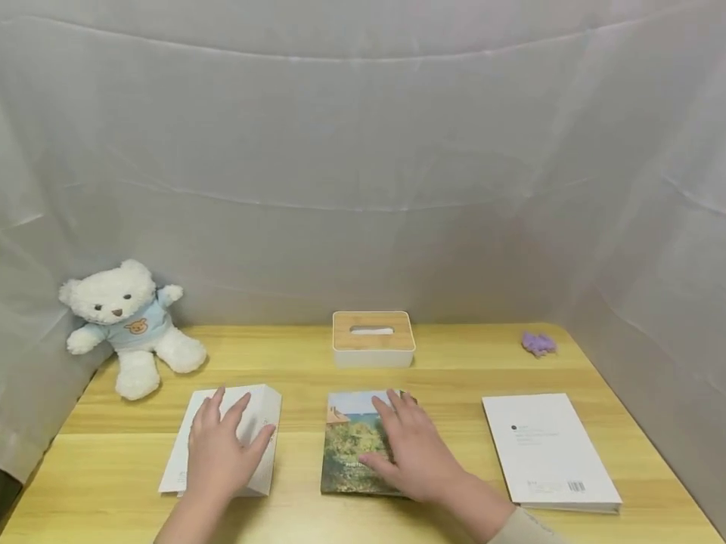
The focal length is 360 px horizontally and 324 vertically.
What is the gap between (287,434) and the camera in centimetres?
61.5

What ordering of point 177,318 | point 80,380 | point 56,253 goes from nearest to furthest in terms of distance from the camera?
point 56,253 → point 80,380 → point 177,318

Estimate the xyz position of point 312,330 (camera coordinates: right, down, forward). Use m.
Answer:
(-0.113, 0.145, 0.794)

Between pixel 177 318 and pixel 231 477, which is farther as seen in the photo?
pixel 177 318

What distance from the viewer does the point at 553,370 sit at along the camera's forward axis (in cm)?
76.6

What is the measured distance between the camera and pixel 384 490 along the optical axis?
52.7 cm

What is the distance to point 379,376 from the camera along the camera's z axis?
71.8 cm

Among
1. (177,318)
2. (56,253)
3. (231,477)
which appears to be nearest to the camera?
(231,477)

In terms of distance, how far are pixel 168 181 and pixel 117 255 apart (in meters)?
0.209

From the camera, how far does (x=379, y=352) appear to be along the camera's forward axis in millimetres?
730

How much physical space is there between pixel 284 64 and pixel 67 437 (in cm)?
73.2

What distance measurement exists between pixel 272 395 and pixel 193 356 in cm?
19.1

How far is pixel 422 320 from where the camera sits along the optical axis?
0.816 meters

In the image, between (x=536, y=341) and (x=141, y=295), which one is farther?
(x=536, y=341)

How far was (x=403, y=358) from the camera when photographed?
0.743 meters

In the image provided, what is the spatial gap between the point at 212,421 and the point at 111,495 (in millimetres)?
229

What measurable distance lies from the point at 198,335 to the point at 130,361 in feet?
0.505

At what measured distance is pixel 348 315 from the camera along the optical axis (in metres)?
0.788

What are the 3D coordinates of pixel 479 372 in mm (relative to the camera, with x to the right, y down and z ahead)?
(233, 225, 750)

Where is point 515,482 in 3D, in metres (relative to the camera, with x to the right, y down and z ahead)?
(0.230, 0.353, 0.570)

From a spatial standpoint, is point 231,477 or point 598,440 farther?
point 598,440

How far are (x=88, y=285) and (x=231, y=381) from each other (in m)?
0.326

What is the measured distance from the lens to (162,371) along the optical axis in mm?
693
